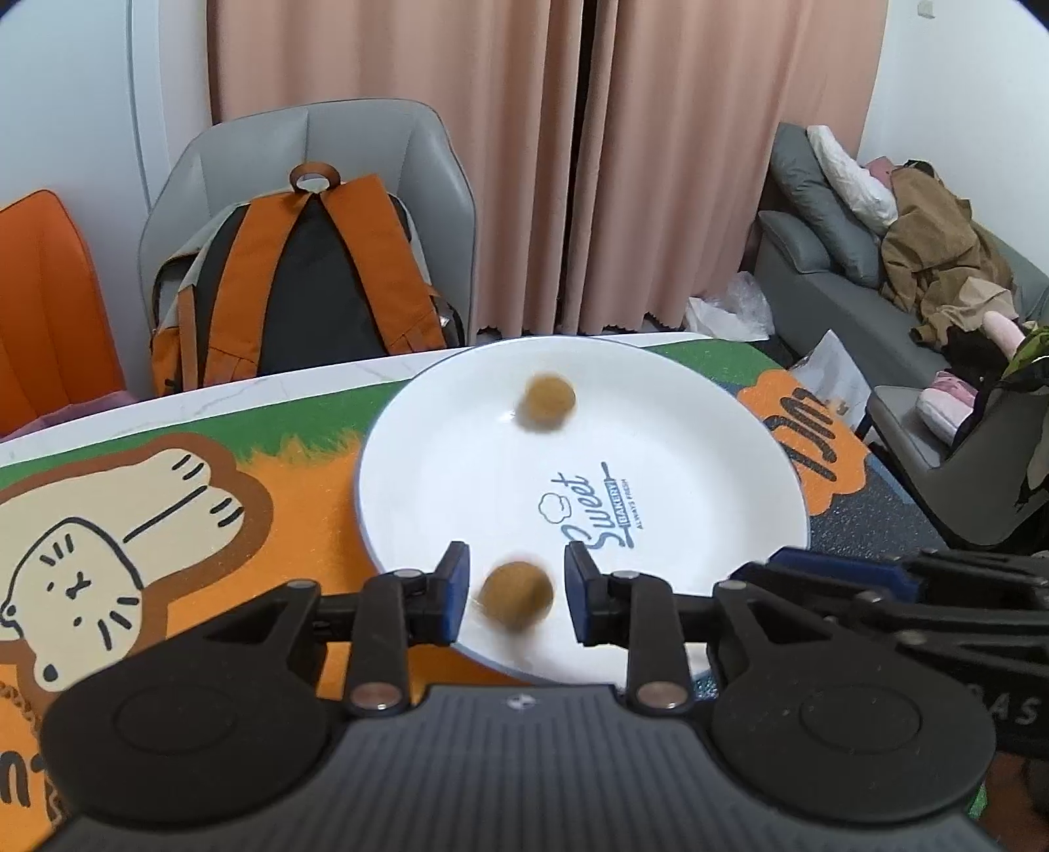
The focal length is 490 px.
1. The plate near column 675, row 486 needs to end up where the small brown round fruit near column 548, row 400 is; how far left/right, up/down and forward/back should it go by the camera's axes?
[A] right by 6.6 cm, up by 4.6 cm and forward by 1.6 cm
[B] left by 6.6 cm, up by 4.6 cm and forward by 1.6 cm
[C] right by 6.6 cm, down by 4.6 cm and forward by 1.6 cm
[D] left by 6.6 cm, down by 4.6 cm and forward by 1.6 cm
[B]
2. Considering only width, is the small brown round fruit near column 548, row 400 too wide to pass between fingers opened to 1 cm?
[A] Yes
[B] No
[A]
